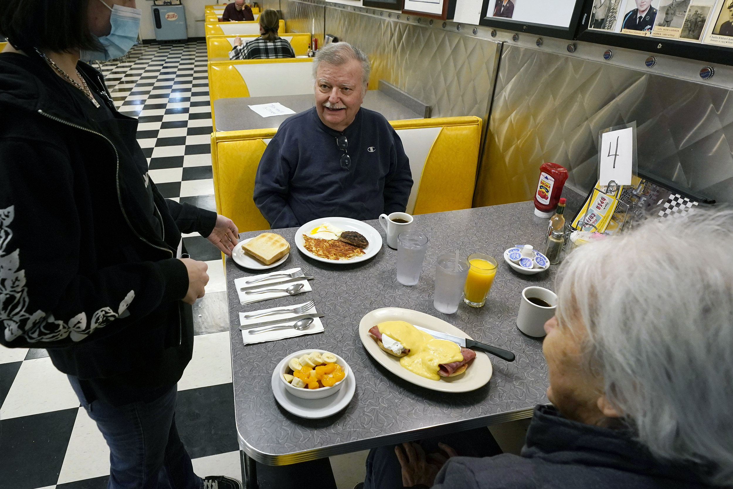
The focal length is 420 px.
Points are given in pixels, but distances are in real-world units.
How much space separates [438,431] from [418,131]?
1703mm

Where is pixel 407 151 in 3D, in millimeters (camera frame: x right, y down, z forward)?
(223, -497, 2273)

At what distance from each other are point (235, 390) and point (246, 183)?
1324 millimetres

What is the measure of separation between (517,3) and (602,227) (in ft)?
3.68

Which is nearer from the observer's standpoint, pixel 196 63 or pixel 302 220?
pixel 302 220

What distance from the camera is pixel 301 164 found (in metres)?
1.94

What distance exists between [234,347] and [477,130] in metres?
1.82

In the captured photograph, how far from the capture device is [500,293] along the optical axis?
4.10 feet

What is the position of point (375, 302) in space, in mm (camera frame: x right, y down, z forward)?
(24, 162, 1184)

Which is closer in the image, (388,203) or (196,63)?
(388,203)

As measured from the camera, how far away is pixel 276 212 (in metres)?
1.92

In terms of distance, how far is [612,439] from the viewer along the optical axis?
22.7 inches

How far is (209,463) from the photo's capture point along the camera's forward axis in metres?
1.60

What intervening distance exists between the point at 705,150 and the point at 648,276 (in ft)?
3.66

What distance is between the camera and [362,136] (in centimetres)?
200

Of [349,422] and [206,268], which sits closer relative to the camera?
[349,422]

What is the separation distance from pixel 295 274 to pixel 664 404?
3.10 feet

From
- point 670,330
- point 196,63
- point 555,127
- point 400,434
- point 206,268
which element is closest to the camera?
point 670,330

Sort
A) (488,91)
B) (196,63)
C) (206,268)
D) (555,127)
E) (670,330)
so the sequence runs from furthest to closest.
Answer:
(196,63) → (488,91) → (555,127) → (206,268) → (670,330)

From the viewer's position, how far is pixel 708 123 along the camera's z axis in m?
1.31

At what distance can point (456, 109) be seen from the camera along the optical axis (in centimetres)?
260

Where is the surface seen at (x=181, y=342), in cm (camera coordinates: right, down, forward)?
(-46, 24, 106)

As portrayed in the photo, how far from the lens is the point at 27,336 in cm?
72
